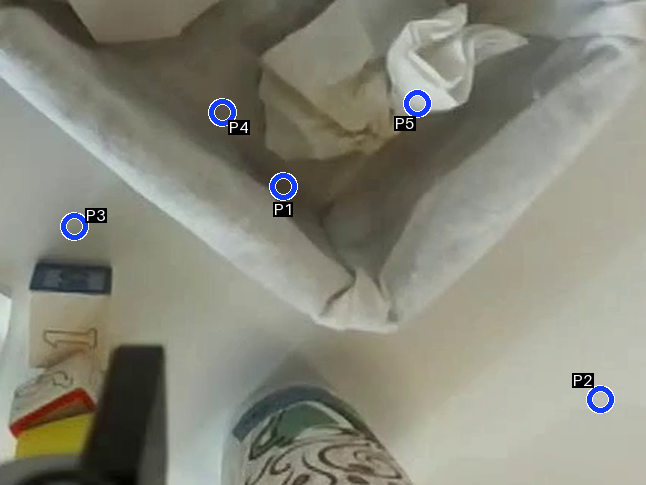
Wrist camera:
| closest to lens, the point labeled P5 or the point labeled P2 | the point labeled P5 |
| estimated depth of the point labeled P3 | 41.0 cm |
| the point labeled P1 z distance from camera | 39.7 cm |
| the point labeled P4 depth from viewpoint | 38.9 cm |
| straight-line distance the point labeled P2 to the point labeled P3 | 23.1 cm |
